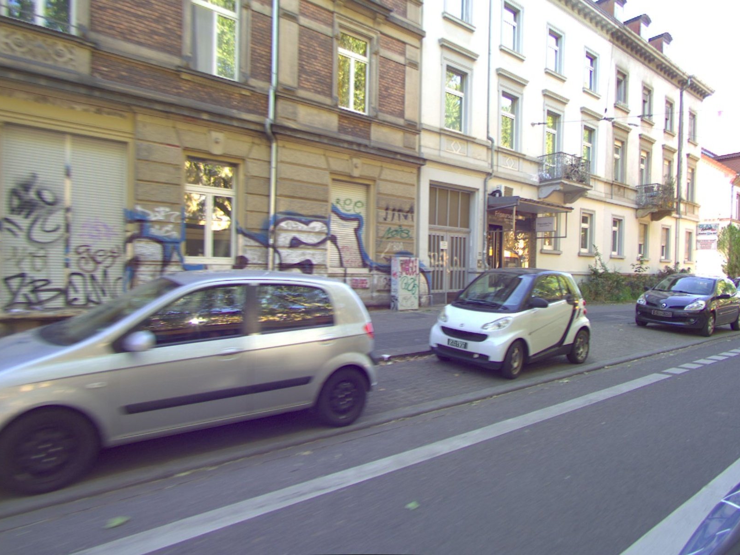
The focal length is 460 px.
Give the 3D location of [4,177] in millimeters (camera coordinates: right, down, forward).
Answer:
(-6484, -1704, 8090)

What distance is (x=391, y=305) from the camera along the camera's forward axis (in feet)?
42.7

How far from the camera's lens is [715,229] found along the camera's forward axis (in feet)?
90.0

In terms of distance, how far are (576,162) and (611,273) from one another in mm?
5051

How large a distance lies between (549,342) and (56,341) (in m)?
6.42

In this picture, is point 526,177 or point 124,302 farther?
point 526,177

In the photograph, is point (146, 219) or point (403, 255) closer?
point (146, 219)

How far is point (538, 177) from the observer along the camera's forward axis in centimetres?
1757

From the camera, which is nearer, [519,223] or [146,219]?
[146,219]

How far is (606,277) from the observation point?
18.8 metres

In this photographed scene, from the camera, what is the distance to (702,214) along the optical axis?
33.5 m

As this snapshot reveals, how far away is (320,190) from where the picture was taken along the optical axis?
37.8 feet

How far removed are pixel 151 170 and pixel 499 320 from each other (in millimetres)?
7361

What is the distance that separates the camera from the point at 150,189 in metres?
9.28

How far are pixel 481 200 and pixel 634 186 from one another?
11947mm

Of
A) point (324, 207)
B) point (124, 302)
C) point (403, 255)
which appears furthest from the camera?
point (403, 255)

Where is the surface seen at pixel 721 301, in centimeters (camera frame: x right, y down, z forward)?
(912, 59, 1197)

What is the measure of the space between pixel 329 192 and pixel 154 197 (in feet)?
13.9

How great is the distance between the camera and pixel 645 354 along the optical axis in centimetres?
877

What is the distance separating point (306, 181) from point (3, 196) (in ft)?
19.6

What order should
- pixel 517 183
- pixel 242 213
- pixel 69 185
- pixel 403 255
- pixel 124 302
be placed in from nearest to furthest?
1. pixel 124 302
2. pixel 69 185
3. pixel 242 213
4. pixel 403 255
5. pixel 517 183

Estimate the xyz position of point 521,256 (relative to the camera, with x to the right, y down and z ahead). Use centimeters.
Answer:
(589, -79, 1784)

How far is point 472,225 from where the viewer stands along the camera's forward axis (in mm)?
15538
